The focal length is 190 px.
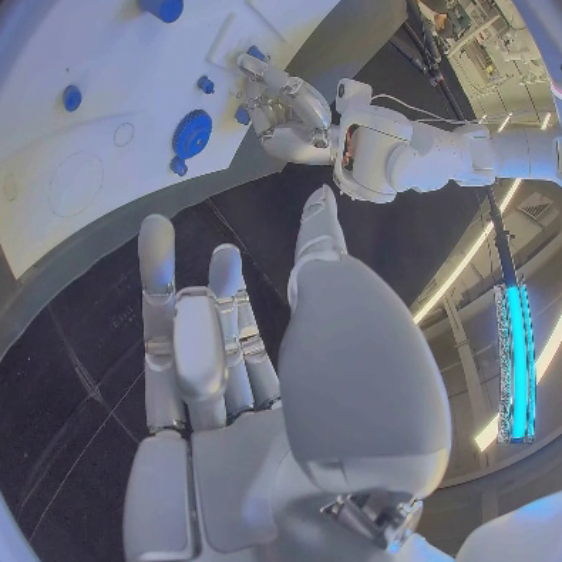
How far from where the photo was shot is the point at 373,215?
1.024 meters

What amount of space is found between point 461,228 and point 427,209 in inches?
13.08

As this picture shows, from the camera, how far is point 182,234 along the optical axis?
2.553ft

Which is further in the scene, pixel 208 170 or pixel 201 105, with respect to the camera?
pixel 208 170

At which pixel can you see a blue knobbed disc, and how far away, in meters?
(191,133), 0.206 meters

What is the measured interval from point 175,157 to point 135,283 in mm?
627

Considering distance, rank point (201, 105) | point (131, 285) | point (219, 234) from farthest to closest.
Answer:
point (219, 234) → point (131, 285) → point (201, 105)

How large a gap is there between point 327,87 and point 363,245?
2.570ft

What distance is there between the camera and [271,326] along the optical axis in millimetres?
911

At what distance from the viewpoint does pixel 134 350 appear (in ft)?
1.883

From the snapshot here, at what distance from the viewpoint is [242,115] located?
0.885 feet

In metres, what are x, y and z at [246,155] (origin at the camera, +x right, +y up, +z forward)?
(-0.083, 0.241, 0.425)

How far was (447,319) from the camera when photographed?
2237mm

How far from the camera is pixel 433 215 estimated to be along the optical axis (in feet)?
3.153

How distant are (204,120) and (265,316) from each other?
2.497 feet

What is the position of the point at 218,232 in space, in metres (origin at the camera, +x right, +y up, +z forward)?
(-0.310, 0.193, 0.919)

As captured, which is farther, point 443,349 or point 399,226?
point 443,349

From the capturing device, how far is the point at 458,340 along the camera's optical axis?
5.524 ft
